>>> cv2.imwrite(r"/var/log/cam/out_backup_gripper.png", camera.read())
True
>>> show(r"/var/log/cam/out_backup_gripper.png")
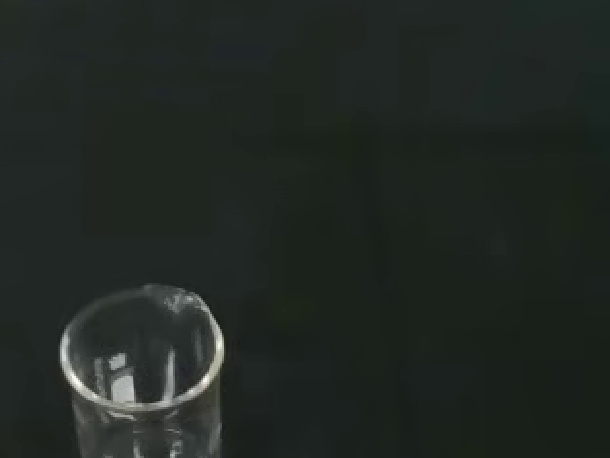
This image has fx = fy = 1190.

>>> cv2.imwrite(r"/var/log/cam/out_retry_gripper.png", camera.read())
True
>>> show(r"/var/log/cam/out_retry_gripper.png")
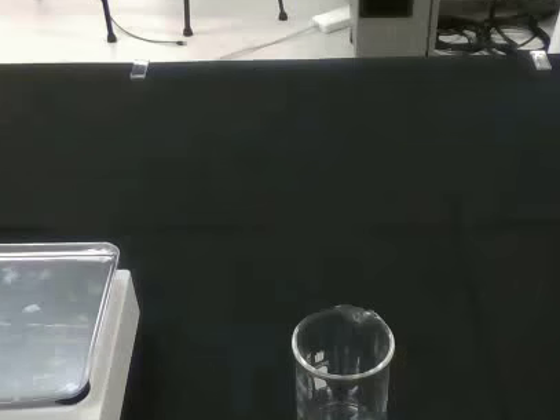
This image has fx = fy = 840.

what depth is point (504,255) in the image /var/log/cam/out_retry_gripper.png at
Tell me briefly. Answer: About 76.6cm.
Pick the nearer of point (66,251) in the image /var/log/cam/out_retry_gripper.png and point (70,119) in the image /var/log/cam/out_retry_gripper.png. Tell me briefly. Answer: Should be point (66,251) in the image /var/log/cam/out_retry_gripper.png.
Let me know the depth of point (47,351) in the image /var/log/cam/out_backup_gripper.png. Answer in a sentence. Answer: It's 61.4cm away.
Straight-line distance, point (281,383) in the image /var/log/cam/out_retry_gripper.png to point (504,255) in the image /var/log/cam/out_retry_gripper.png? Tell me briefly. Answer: Somewhere around 25.4cm.
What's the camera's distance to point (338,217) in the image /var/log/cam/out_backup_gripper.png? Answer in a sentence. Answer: Its depth is about 69.7cm.
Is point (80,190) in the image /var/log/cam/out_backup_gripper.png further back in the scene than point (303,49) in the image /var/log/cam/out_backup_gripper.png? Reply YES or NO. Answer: NO.
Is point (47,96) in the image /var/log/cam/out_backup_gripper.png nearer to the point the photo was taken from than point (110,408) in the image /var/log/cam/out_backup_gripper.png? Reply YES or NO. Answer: NO.
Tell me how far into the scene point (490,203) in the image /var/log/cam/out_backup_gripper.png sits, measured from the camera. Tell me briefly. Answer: Depth: 71.1cm.
